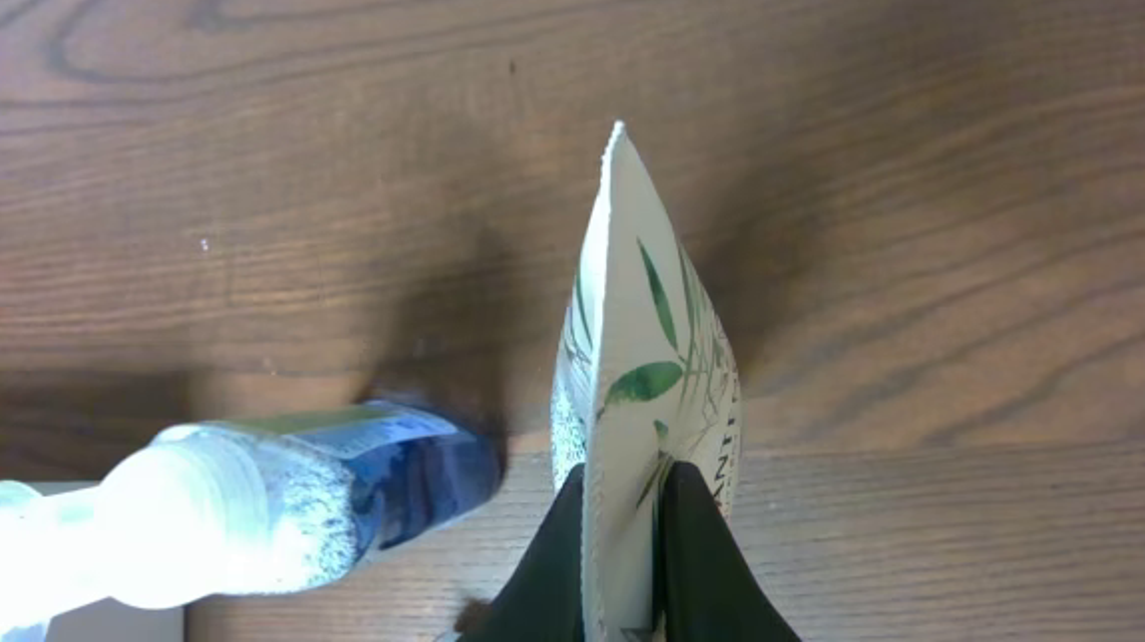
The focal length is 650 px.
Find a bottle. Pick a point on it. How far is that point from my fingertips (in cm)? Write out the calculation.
Where the fingertips would meet: pixel (629, 518), depth ≈ 9.5 cm
Bottle: pixel (252, 505), depth ≈ 17.5 cm
Ahead = object depth - fingertip depth = 17.5 - 9.5 = 8.0 cm
Right of the fingertips ≈ -10.3 cm
Down from the fingertips ≈ 2.6 cm
Total distance = √(ahead² + right² + down²) = √(8.0² + (-10.3)² + 2.6²) = 13.3 cm
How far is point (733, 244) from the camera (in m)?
0.263
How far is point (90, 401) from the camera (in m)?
0.338
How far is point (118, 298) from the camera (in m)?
0.341
